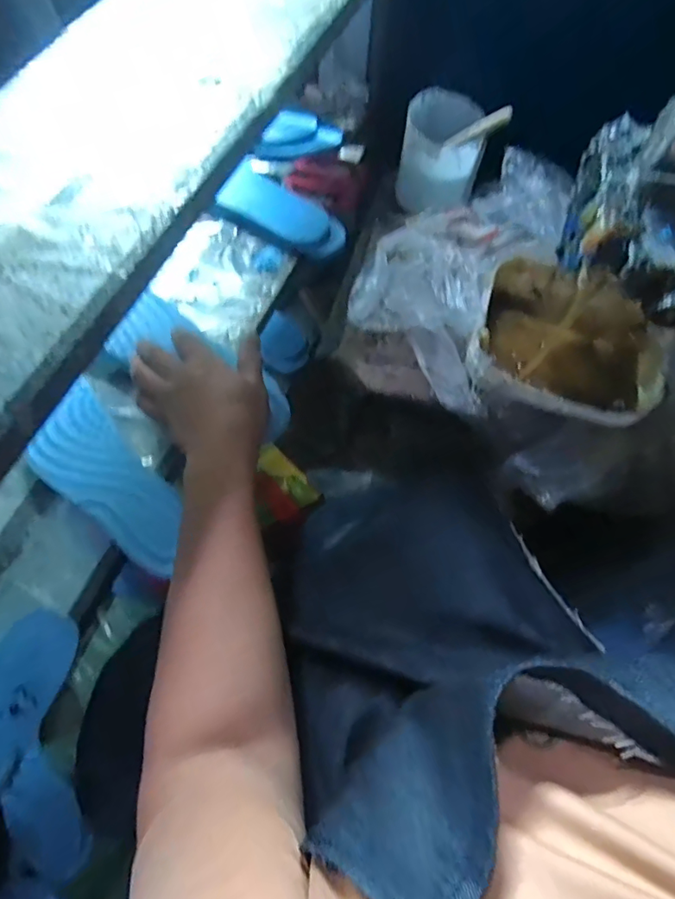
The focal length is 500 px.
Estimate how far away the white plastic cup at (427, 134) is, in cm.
56.8
